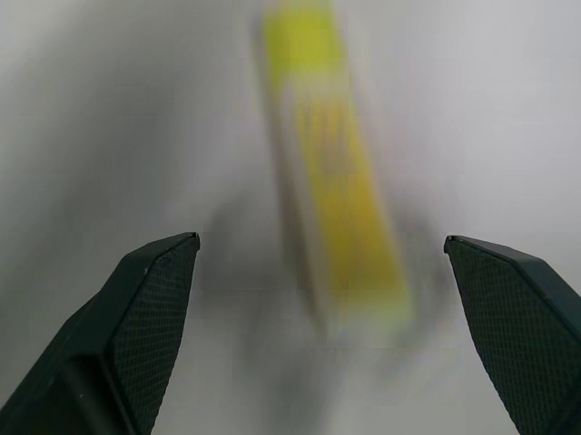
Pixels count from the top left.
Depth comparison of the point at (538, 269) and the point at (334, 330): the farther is the point at (334, 330).
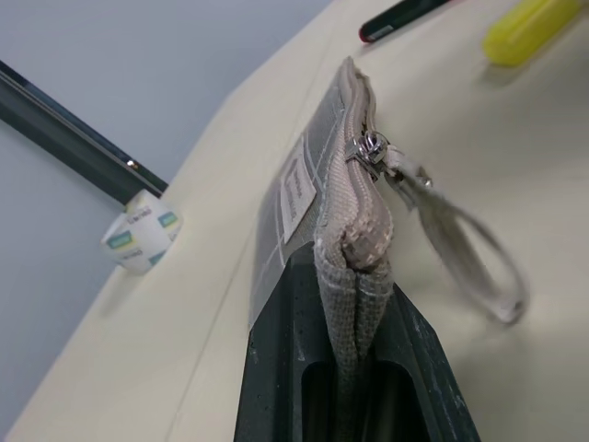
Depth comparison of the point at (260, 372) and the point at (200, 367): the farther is the point at (200, 367).
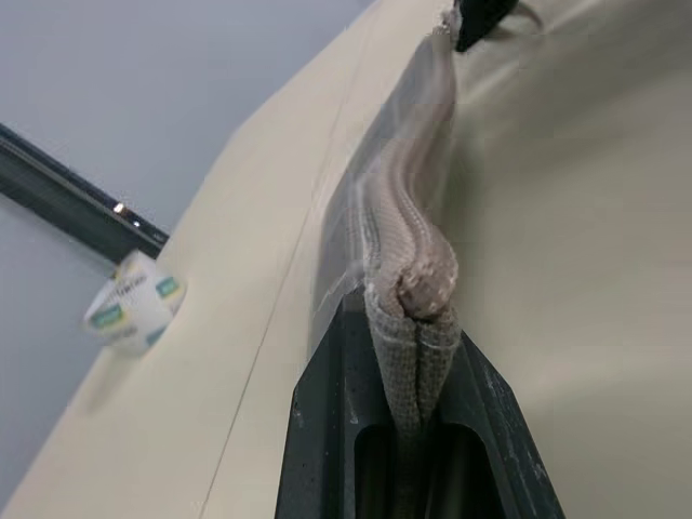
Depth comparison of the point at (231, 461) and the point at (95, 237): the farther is the point at (95, 237).
